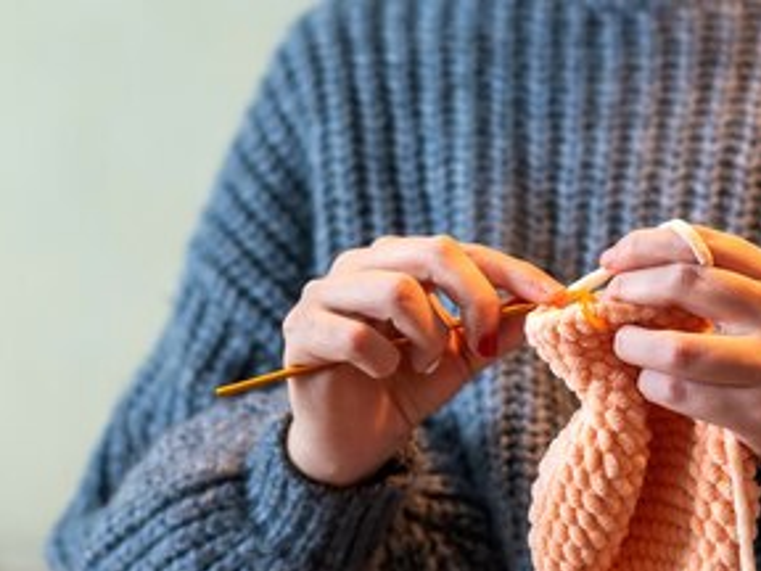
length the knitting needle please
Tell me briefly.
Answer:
About 0.16 m, I think.
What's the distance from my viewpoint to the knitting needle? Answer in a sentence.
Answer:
The depth is 1.19 m.
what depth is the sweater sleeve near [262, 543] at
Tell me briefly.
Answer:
Looks like 1.29 m.
